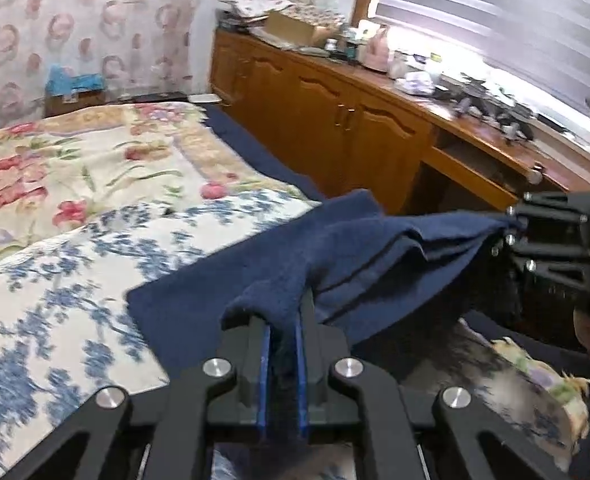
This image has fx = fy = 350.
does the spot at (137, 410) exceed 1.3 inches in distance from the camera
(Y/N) Y
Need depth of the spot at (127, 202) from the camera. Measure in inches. 31 inches
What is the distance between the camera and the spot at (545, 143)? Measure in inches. 44 inches
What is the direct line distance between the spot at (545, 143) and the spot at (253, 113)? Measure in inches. 60 inches
